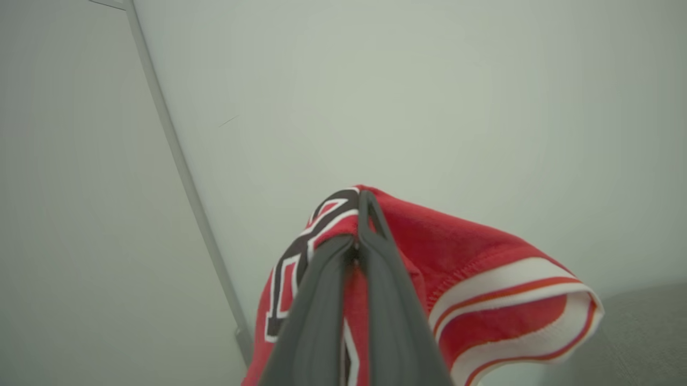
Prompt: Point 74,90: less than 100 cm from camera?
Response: yes

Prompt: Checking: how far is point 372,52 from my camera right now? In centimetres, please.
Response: 49.6 cm

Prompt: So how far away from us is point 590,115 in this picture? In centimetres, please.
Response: 39.1 cm

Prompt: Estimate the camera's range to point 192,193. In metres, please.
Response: 0.782 m

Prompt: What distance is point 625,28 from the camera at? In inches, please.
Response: 13.8 in

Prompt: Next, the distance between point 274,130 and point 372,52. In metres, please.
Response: 0.276 m

